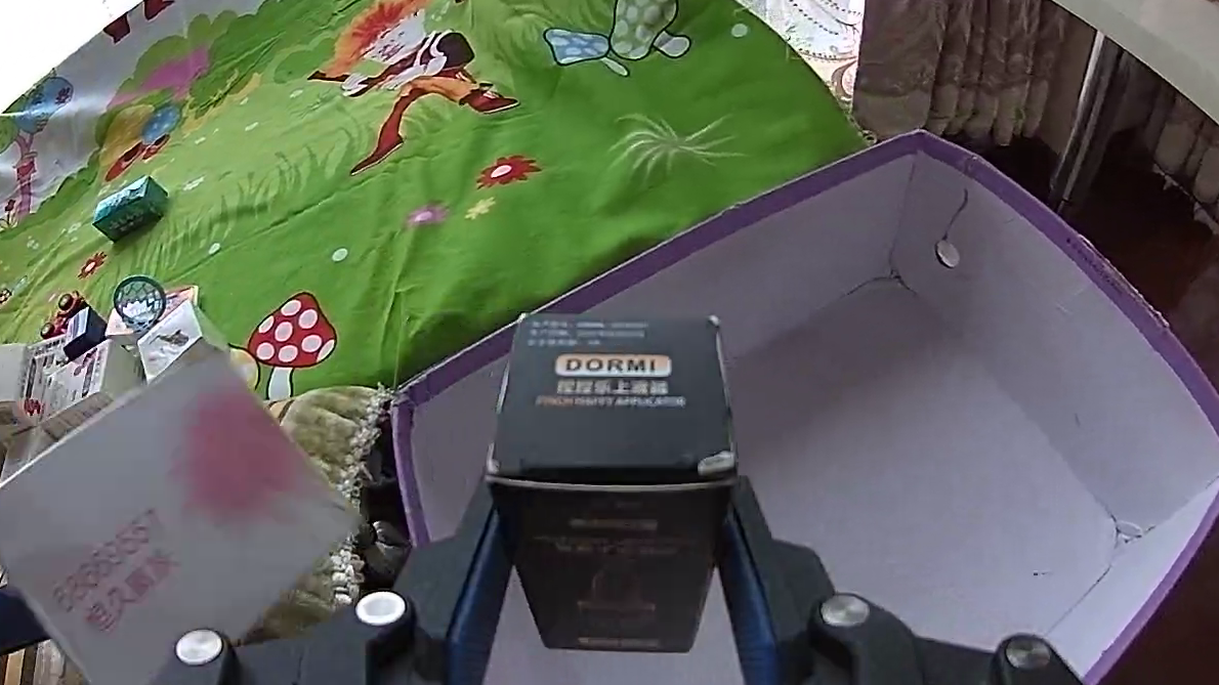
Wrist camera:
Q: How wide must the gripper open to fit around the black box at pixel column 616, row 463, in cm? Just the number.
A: 3.8
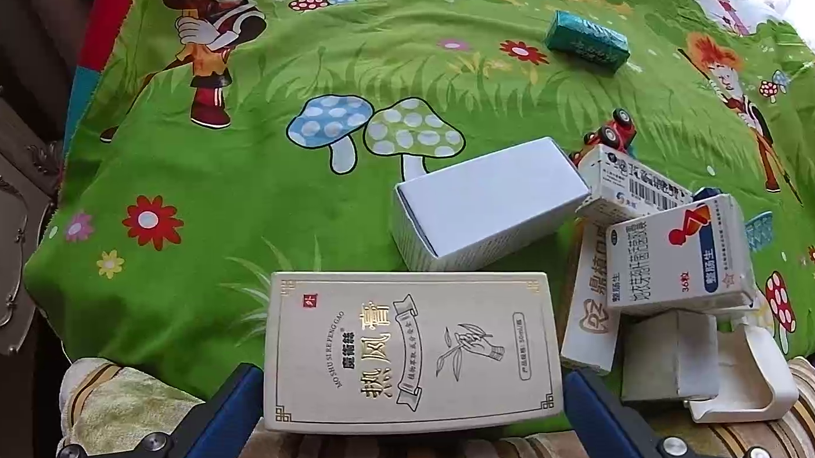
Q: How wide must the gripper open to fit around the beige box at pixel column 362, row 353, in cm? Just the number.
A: 5.0
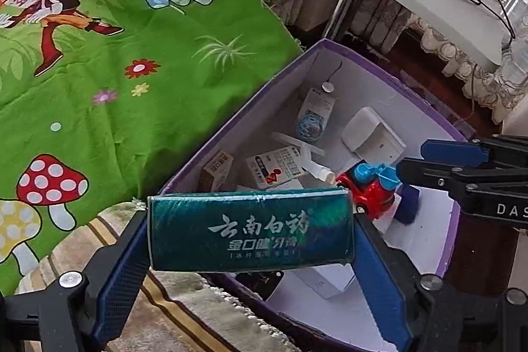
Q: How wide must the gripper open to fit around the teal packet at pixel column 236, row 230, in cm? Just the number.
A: 2.6
